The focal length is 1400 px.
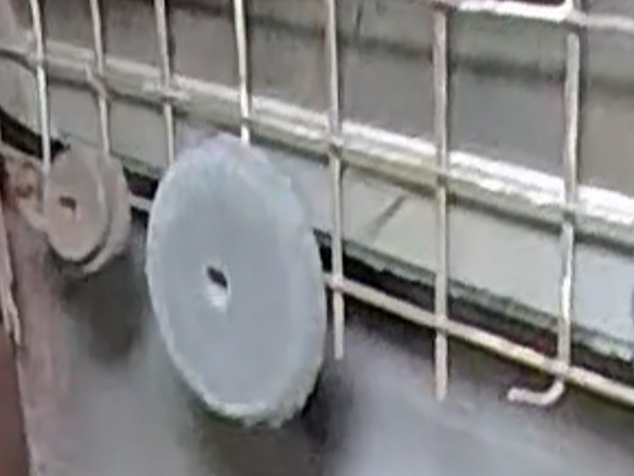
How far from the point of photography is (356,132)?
1.692 feet

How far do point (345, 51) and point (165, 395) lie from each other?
229mm

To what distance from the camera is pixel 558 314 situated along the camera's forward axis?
1.475ft

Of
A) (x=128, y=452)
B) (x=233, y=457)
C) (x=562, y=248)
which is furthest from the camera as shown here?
(x=128, y=452)

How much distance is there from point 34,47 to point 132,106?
0.090m

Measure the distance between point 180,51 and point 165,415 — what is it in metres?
0.186

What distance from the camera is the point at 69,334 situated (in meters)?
0.784

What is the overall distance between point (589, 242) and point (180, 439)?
0.338m

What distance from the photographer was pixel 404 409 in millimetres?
575

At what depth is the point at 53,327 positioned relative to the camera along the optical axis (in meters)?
0.797

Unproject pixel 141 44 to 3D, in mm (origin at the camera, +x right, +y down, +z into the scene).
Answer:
(-84, -93, 674)

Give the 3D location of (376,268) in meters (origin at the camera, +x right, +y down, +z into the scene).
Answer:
(0.022, 0.011, 0.520)

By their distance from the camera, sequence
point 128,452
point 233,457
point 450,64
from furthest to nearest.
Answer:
point 128,452 → point 233,457 → point 450,64

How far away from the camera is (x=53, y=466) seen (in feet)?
2.707

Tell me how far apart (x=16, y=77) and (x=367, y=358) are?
259 millimetres

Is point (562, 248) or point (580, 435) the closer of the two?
point (562, 248)

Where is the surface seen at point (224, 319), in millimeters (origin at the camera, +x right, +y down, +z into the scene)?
(-38, 34, 580)

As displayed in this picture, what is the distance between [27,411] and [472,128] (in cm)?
41.5

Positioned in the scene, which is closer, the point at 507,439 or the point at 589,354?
the point at 589,354

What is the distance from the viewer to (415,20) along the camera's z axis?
1.601ft

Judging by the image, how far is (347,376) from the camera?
0.582 metres

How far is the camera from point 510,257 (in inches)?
18.16

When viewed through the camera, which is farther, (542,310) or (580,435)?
(580,435)
